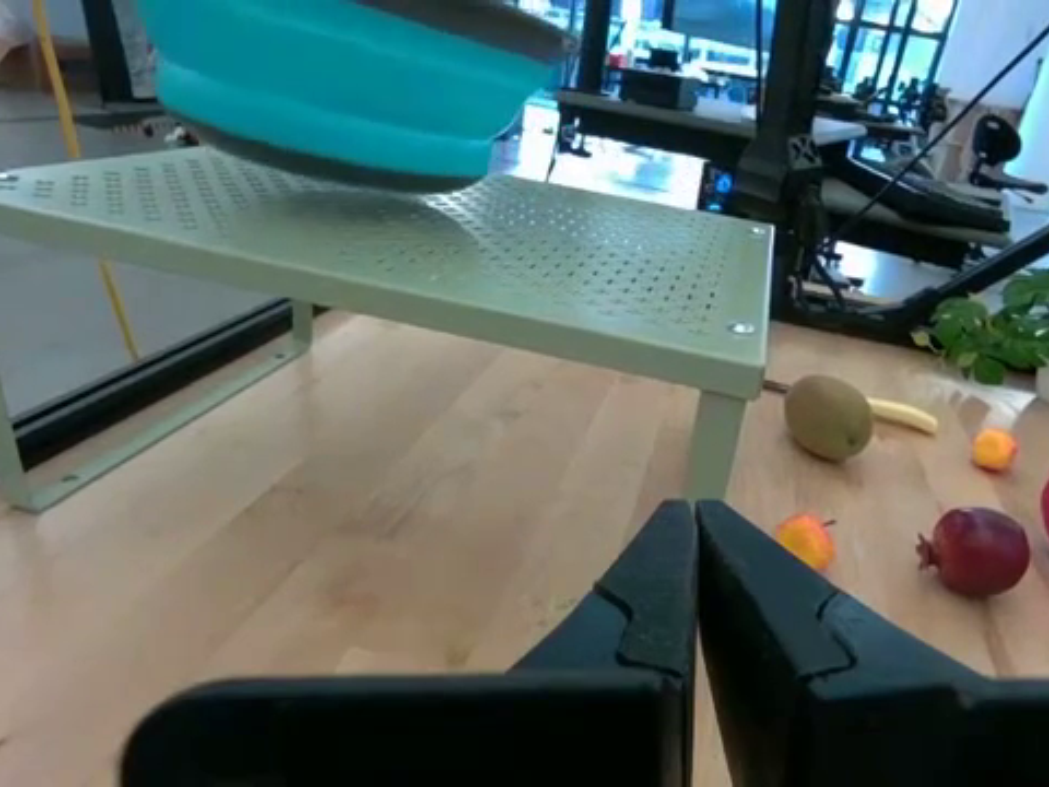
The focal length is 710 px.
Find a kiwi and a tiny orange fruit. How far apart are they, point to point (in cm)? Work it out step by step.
Kiwi: pixel (829, 416), depth ≈ 47.2 cm
Tiny orange fruit: pixel (995, 447), depth ≈ 49.9 cm
Difference in the image plane ≈ 12.8 cm
Depth difference = 49.9 − 47.2 = 2.7 cm
Straight-line distance = √(difference in the image plane² + depth difference²) = √(12.8² + 2.7²) = 13.1 cm
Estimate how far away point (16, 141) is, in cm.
390.8
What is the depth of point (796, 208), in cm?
71.1
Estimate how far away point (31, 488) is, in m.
0.328
